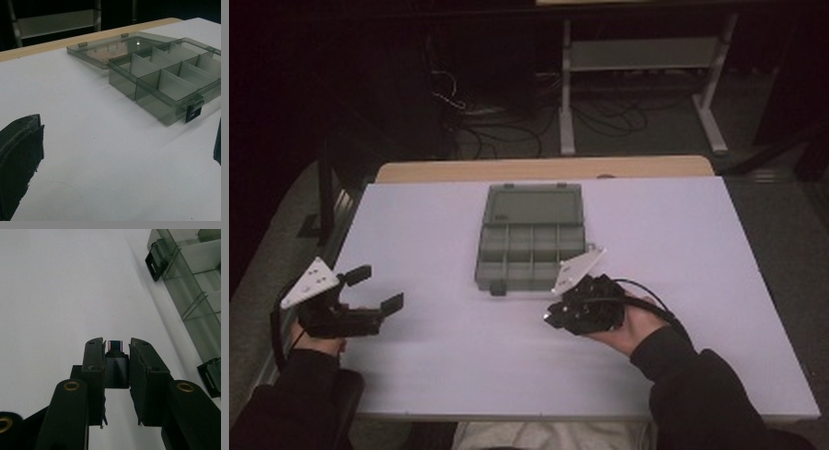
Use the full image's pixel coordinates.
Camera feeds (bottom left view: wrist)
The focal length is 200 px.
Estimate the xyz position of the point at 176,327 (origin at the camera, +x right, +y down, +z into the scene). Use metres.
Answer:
(0.061, -0.012, 0.191)

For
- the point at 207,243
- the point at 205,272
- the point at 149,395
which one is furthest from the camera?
the point at 205,272

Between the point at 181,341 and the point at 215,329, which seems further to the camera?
the point at 181,341

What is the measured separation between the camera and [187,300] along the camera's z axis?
17.5 centimetres

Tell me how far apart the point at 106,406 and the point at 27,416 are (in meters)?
0.062

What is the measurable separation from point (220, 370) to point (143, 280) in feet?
0.368

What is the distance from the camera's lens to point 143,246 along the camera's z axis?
0.227 metres

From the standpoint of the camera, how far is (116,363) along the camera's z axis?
88 mm

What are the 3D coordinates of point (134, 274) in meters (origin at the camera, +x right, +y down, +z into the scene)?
(0.024, -0.068, 0.210)

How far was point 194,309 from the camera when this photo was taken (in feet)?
0.556

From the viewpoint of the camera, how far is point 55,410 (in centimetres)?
5.4

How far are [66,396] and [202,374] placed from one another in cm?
14.0

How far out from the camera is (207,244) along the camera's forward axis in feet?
0.583

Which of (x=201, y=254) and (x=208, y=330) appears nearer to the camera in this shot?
(x=208, y=330)

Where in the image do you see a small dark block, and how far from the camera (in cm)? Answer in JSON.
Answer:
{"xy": [115, 367], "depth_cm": 8.8}

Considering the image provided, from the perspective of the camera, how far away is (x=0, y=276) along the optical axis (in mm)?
195

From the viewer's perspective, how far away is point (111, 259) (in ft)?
0.709

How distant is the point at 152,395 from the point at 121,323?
0.121m
